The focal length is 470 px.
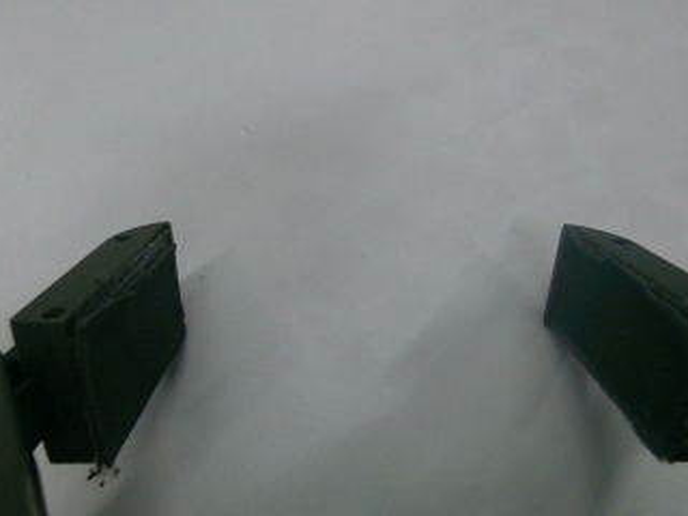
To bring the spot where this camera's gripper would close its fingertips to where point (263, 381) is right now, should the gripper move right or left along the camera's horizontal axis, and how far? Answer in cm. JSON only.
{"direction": "left", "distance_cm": 2.5}

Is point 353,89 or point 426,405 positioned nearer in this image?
point 426,405

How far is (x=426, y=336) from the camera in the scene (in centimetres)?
10.2

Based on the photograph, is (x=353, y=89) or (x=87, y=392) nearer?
(x=87, y=392)

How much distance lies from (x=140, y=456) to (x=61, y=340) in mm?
42

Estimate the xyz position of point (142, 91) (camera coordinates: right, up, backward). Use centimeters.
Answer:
(-5.6, 4.6, -12.8)

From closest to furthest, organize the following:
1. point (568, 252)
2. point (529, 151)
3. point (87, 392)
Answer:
point (87, 392) < point (568, 252) < point (529, 151)

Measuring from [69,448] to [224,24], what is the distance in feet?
0.403

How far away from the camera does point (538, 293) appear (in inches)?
4.22

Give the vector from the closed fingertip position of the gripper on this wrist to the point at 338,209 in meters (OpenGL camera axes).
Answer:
(-0.009, 0.014, -0.003)

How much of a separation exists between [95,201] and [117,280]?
0.175 ft

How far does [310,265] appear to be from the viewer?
4.27 inches

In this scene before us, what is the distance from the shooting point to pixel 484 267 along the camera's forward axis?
0.359 ft

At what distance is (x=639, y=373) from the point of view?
7.3cm

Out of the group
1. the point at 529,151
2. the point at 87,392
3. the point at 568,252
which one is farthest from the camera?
the point at 529,151

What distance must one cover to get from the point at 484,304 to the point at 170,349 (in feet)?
0.224

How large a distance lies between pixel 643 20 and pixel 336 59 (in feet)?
0.319

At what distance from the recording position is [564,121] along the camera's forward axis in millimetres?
128

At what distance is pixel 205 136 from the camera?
0.122 meters

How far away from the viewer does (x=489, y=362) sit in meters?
0.100

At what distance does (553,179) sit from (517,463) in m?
0.069

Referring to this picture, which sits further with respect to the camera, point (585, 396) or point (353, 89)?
point (353, 89)

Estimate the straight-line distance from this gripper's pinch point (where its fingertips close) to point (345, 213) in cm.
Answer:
1.5

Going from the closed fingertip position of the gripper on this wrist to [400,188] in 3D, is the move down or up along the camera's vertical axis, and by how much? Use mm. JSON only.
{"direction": "up", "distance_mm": 20}

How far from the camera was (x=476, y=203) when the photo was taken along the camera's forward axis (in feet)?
0.382

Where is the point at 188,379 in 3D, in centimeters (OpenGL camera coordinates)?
(-3.3, -2.5, -9.7)

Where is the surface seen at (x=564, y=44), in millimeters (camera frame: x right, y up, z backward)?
(66, 64, -140)
